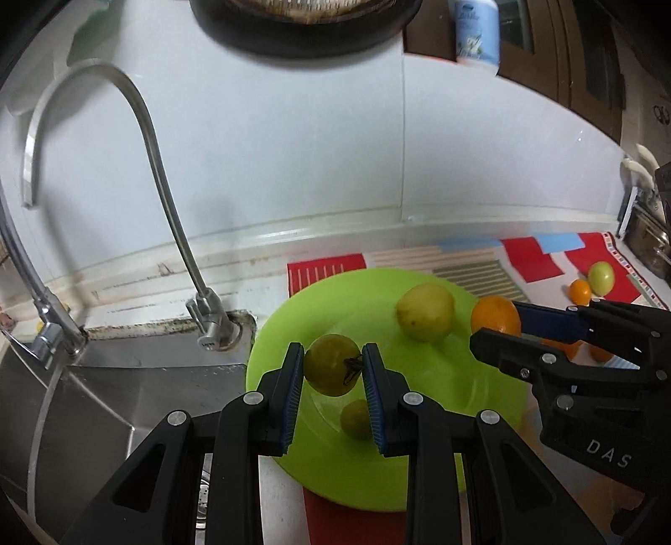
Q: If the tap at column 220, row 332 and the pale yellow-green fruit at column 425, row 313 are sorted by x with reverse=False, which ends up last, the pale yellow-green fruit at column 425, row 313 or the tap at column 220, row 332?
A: The pale yellow-green fruit.
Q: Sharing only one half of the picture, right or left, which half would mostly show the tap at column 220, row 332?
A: Left.
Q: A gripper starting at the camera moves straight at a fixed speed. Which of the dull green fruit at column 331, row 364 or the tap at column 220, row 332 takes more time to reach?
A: The tap.
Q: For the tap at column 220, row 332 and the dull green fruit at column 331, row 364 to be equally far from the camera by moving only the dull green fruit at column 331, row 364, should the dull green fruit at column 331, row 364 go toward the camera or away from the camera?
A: Away from the camera.
